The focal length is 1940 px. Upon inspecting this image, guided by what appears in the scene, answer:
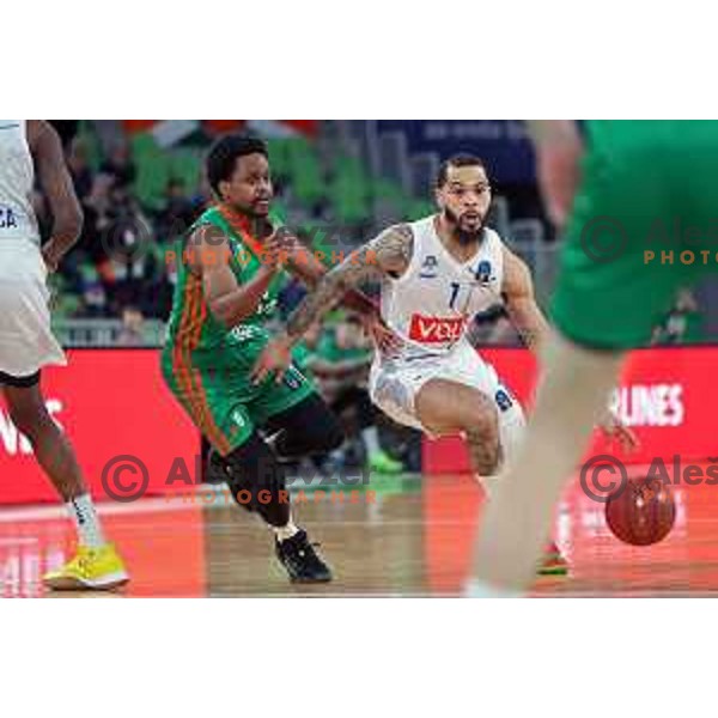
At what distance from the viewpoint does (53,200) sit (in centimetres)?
773

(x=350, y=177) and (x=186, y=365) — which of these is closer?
(x=186, y=365)

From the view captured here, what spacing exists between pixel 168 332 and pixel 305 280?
913mm

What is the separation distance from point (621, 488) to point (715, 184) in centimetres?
496

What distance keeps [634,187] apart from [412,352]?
501cm

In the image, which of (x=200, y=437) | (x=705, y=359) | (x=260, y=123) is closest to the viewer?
(x=200, y=437)

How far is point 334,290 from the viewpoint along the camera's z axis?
792 cm

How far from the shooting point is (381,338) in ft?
28.6

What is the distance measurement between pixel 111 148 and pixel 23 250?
11.7m

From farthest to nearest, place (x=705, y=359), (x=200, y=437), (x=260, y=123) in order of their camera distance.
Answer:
(x=260, y=123)
(x=705, y=359)
(x=200, y=437)

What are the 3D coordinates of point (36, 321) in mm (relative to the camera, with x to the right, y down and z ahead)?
(-1318, -154, 7918)

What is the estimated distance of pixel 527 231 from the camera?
19828mm

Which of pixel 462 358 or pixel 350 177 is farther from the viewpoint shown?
pixel 350 177

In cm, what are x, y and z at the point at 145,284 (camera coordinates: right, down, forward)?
(-179, -63, 1623)

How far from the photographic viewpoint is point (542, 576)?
8453mm

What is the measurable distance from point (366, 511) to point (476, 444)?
15.6ft

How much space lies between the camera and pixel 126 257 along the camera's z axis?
17.2 metres

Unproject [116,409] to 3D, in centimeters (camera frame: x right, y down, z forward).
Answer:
(-172, 36, 1377)

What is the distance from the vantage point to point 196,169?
62.6 ft

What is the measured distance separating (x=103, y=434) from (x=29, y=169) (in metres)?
5.90

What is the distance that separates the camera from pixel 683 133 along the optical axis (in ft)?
12.2

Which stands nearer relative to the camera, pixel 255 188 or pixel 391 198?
pixel 255 188

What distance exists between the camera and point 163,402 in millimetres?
14109
